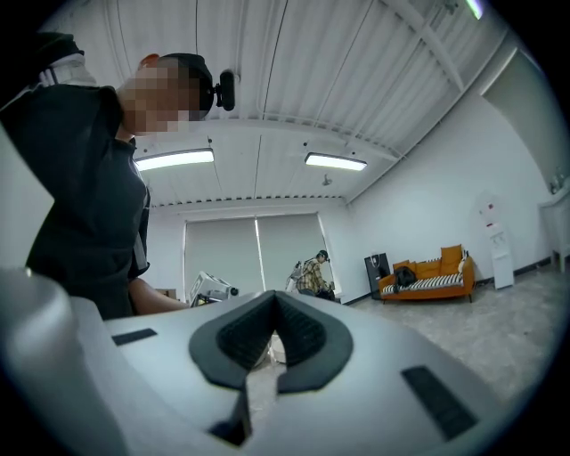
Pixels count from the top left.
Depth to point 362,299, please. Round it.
~2.9 m
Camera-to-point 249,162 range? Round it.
~2.1 m
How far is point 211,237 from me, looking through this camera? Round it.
~2.9 m
